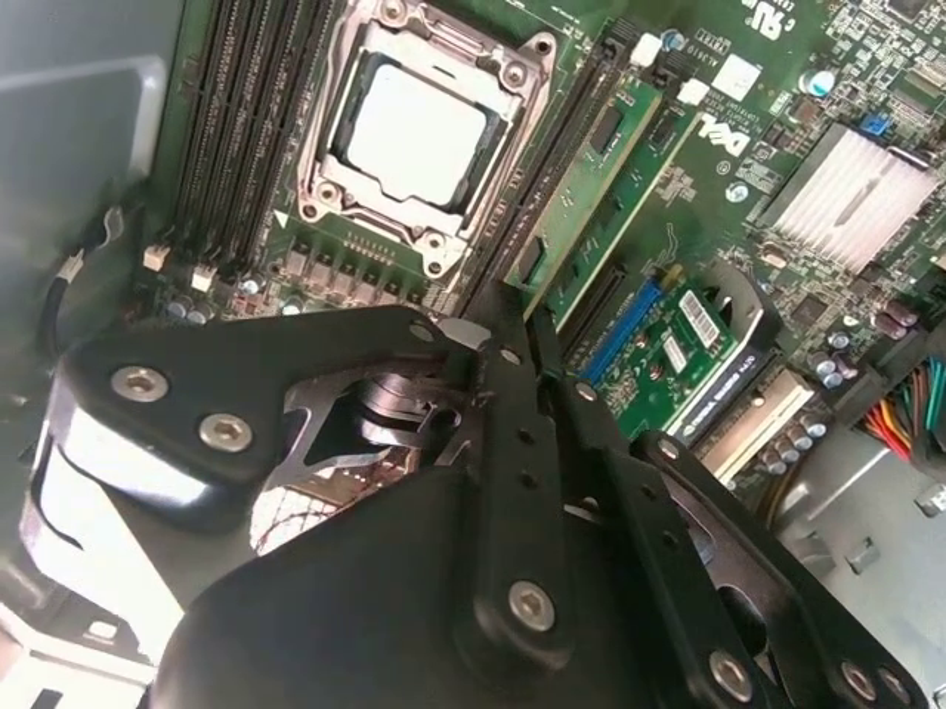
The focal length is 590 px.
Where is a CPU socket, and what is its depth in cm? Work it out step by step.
Position in the image: (429, 111)
Edges: (313, 109), (516, 162)
Apparent size = √((516 − 313)² + (162 − 109)²) = 210 px
True size ≈ 7.8 cm
Distance from the camera = focal length × true size / apparent size = 590 × 7.8 / 210 = 21.9 cm
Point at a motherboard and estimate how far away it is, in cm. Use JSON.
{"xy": [707, 180], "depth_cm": 22.6}
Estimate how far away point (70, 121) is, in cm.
17.8
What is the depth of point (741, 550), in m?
0.102
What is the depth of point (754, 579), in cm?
9.8
